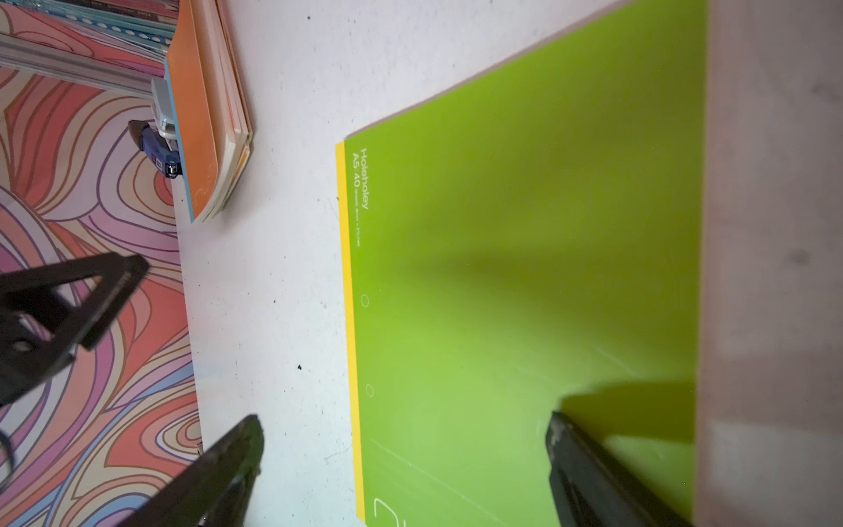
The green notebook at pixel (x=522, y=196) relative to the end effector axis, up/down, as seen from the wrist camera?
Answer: Shift 0.06 m up to line up.
